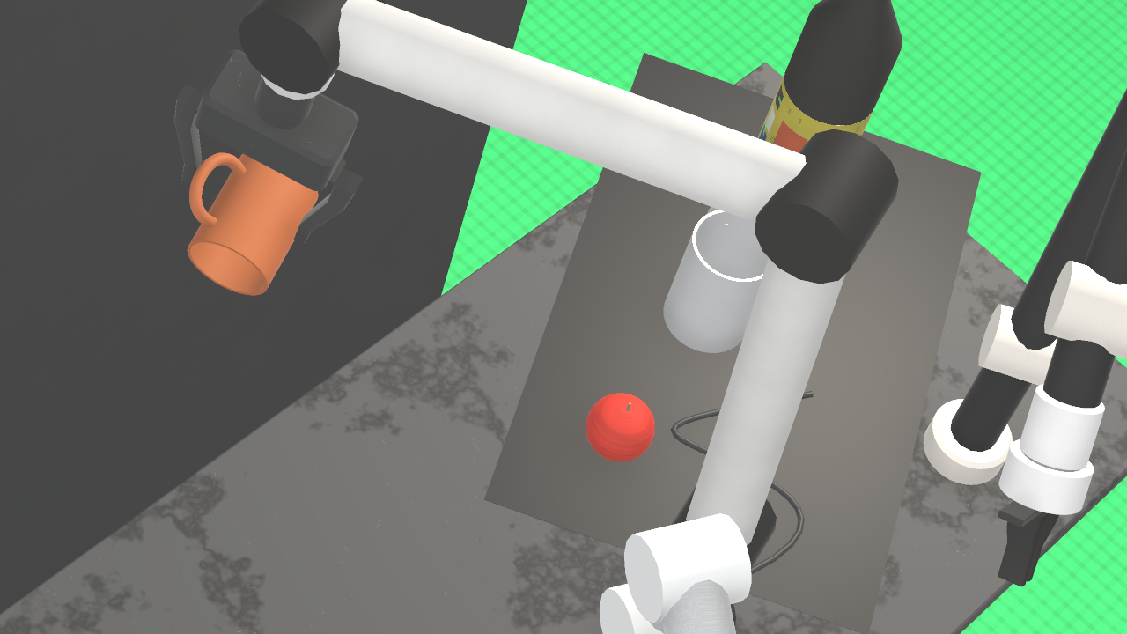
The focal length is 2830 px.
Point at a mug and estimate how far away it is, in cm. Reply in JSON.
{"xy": [246, 223], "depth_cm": 226.1}
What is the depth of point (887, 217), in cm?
271.5
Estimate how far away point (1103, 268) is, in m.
2.069
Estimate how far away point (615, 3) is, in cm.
408.7
